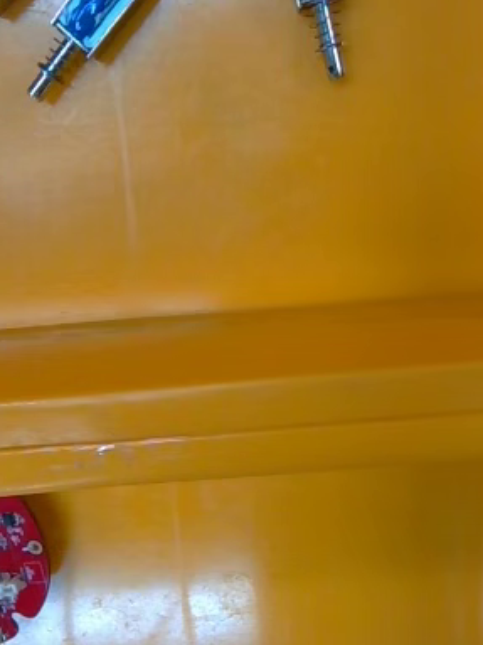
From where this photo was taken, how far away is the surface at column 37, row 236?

23.7 centimeters

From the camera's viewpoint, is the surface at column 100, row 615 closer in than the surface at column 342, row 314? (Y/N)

N

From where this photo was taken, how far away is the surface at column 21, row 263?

23.9 centimeters

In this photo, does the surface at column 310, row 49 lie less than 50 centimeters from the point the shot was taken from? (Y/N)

Y

